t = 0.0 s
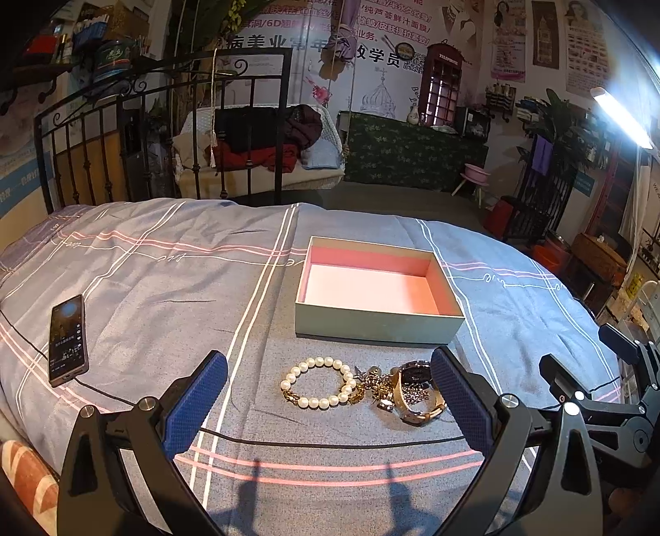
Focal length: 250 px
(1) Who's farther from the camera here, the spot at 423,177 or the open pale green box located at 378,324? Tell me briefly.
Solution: My answer is the spot at 423,177.
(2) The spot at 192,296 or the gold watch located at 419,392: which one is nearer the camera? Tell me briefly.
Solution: That would be the gold watch located at 419,392.
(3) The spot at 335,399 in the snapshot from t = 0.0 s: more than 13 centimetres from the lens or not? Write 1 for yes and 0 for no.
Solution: 1
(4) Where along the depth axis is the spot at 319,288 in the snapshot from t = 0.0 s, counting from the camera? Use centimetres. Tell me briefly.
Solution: Somewhere near 35.5 centimetres.
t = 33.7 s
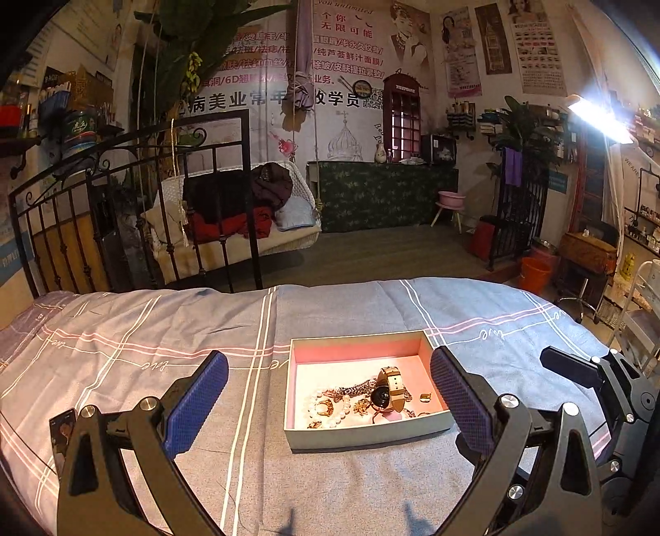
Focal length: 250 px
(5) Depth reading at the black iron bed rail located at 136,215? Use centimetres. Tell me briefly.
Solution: Estimated at 75.1 centimetres.
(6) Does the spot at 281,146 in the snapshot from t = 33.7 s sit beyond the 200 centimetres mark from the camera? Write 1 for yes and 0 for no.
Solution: 1
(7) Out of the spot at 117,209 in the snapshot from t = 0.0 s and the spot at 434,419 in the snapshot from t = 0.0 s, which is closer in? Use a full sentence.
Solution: The spot at 434,419 in the snapshot from t = 0.0 s is the nearer one.
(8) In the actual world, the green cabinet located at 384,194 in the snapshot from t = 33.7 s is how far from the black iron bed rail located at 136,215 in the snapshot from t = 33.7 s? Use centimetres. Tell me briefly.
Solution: It's about 235.3 centimetres.
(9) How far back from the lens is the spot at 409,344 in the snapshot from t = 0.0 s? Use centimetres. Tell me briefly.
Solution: Maybe 28.9 centimetres.
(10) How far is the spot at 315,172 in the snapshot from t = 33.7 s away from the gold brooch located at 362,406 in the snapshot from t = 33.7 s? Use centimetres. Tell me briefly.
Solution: About 245.2 centimetres.
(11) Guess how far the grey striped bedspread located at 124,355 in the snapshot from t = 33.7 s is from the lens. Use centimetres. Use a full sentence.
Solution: The grey striped bedspread located at 124,355 in the snapshot from t = 33.7 s sits about 35.0 centimetres away.
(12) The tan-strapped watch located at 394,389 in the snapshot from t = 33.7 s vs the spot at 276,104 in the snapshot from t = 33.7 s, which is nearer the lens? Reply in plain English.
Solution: The tan-strapped watch located at 394,389 in the snapshot from t = 33.7 s, by the look of it.
